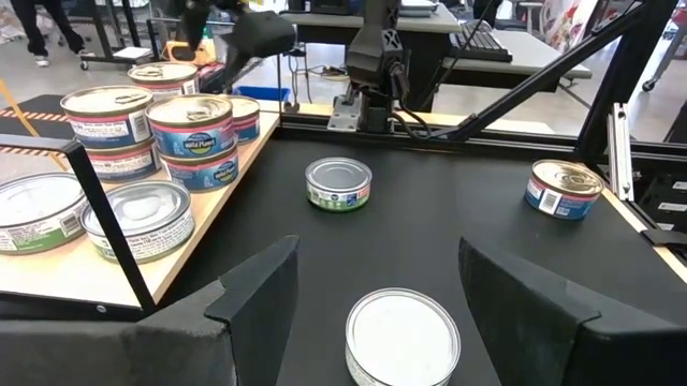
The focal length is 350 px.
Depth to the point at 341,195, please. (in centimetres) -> About 43 cm.
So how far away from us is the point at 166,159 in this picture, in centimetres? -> The point at 166,159 sits about 36 cm away.
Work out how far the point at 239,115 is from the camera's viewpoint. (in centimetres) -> Somewhere near 47 cm.
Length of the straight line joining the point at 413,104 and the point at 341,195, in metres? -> Best guess: 0.62 m.
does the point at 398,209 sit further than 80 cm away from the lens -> no
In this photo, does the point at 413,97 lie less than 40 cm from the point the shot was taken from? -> no
